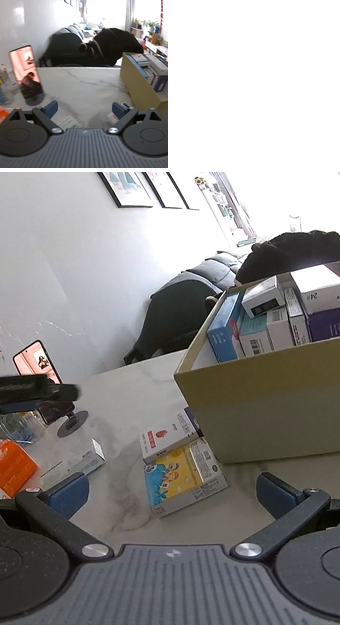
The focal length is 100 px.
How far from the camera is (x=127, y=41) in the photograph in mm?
870

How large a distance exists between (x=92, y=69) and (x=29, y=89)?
0.322m

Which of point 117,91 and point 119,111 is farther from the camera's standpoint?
point 117,91

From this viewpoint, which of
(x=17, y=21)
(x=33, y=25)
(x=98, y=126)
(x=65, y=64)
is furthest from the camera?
(x=65, y=64)

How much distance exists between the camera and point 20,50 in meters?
0.228

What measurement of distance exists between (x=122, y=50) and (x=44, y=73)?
79.4 cm

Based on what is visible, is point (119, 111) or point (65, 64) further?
point (65, 64)

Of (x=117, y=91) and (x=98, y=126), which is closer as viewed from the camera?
(x=98, y=126)

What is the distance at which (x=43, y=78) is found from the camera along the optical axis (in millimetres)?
439

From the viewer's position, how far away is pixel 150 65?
1.142ft

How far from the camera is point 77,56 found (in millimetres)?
1118

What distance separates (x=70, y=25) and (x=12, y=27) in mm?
1862

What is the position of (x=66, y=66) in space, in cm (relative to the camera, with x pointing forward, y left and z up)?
(116.1, 21.9, 21.9)

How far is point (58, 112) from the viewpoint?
0.295 metres

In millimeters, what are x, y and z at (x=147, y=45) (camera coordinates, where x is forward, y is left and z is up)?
(2767, -2325, 1384)

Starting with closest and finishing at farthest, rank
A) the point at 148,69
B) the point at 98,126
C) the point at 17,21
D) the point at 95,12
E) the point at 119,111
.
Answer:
the point at 119,111, the point at 98,126, the point at 148,69, the point at 17,21, the point at 95,12

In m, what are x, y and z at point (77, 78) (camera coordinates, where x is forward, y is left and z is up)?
(0.435, 0.029, 0.024)

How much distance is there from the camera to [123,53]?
0.377 meters

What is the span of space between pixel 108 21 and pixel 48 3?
3788 millimetres

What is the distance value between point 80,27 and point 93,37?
59.6 centimetres

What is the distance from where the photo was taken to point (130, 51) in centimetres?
91.3

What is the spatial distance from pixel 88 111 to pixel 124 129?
9.58 inches

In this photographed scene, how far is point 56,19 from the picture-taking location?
4.196 feet
